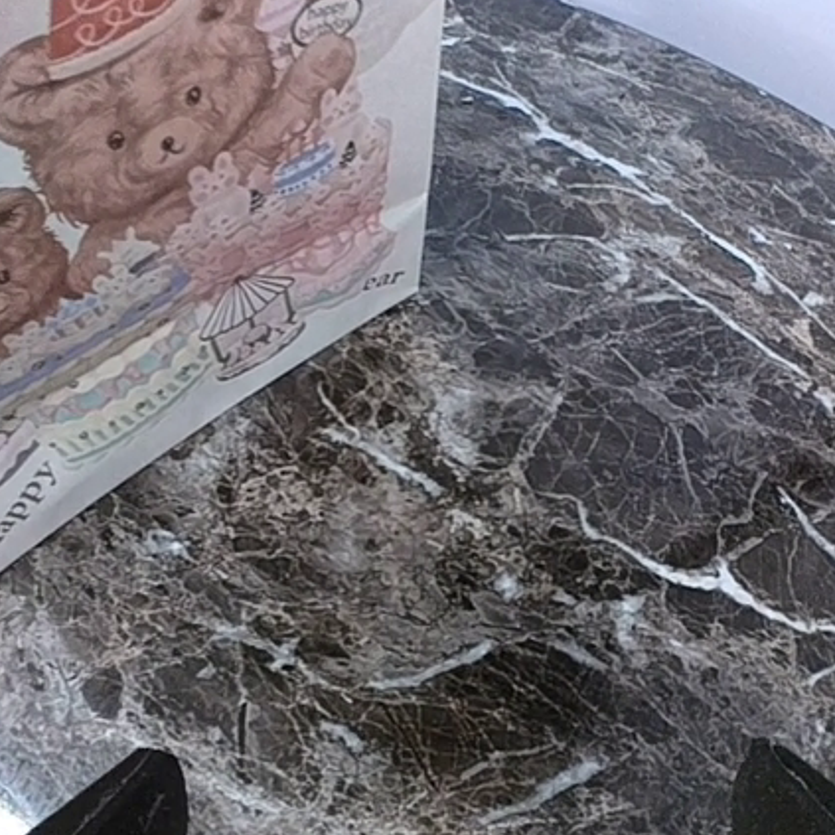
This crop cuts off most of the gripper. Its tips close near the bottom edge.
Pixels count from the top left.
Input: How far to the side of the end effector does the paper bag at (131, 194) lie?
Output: 7.1 cm left
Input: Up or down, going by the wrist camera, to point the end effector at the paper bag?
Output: up
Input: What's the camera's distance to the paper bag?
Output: about 12.7 cm
